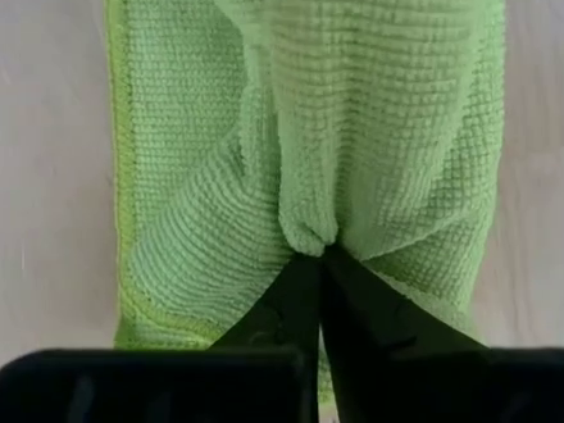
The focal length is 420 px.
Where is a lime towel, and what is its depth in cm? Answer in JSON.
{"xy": [371, 128], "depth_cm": 9.9}
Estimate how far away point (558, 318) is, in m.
0.12
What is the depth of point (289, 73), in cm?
9.8
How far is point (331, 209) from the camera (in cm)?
10.5
